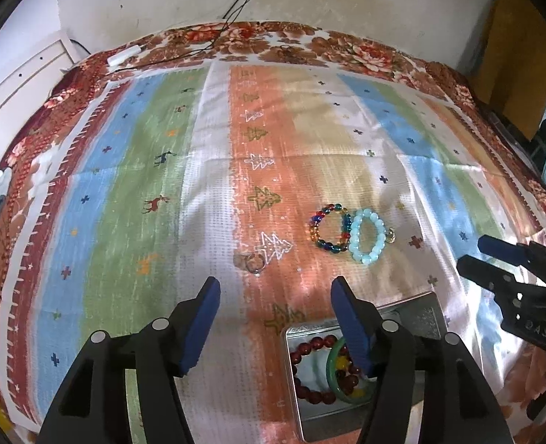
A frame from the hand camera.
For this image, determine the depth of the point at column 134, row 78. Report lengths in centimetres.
47.5 cm or so.
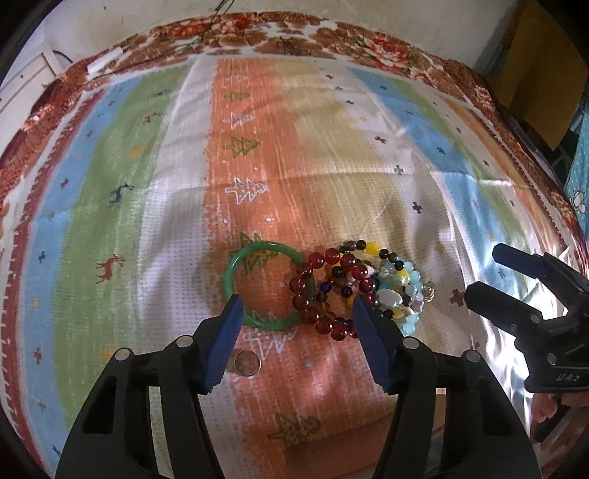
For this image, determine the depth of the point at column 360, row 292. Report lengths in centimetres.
17.6 cm or so.
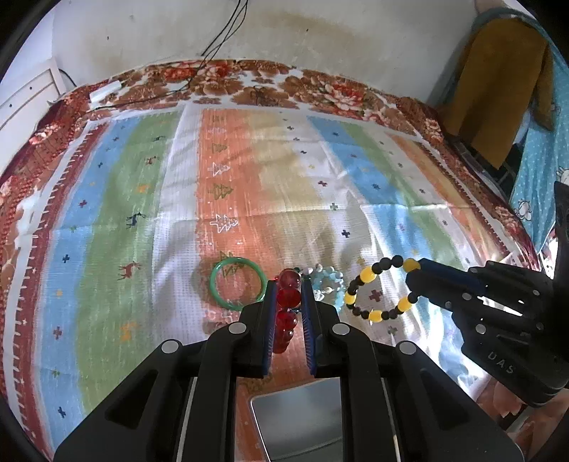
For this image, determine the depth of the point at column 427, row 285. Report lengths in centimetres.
12.5 cm or so.
